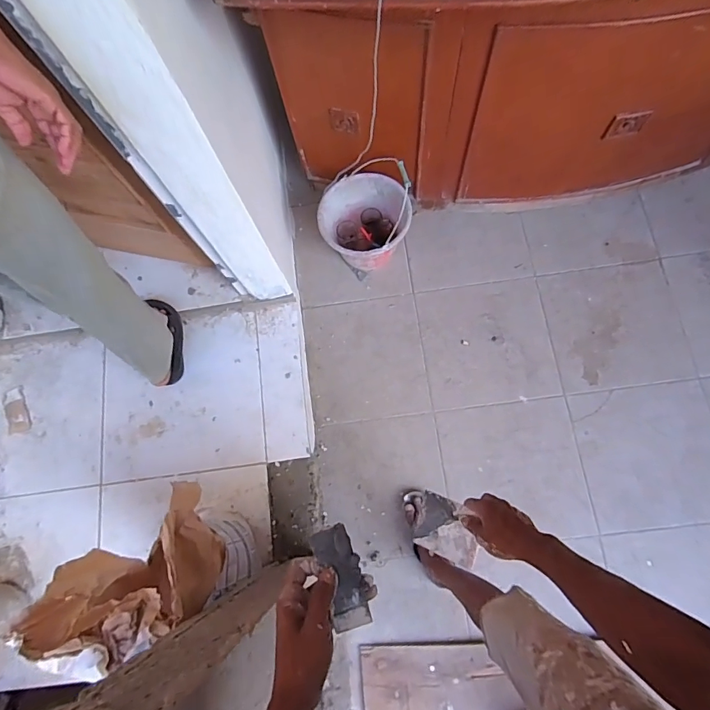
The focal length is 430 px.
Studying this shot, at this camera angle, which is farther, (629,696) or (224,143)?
(224,143)

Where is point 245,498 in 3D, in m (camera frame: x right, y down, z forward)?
(-0.309, 0.404, 1.222)

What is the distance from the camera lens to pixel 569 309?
137.0 cm

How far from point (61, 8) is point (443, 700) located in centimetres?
158.3

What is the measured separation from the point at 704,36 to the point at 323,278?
3.585 feet

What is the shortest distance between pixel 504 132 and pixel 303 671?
139.6cm

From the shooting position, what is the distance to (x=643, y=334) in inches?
52.35

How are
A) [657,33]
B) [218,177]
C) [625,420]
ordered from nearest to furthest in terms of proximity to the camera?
[218,177], [657,33], [625,420]

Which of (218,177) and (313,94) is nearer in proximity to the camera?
(218,177)

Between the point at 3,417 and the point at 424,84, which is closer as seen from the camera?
the point at 424,84

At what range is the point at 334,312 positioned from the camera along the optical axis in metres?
1.443

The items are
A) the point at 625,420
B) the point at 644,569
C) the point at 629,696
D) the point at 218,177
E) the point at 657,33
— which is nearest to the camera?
the point at 629,696

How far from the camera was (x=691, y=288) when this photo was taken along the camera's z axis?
4.387 feet

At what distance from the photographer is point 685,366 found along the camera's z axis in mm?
1293

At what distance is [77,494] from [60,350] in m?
0.444

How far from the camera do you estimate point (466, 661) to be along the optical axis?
116.3 centimetres

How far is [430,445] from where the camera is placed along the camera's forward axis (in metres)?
1.311

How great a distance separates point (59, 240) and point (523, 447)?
123.8 cm

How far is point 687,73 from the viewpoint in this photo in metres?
1.005

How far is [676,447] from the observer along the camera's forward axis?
125.4 cm

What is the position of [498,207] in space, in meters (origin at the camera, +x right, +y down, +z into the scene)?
(0.476, -0.489, 1.441)

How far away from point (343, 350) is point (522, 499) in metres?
0.688

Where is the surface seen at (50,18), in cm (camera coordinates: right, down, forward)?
(-36.9, -40.8, 52.5)
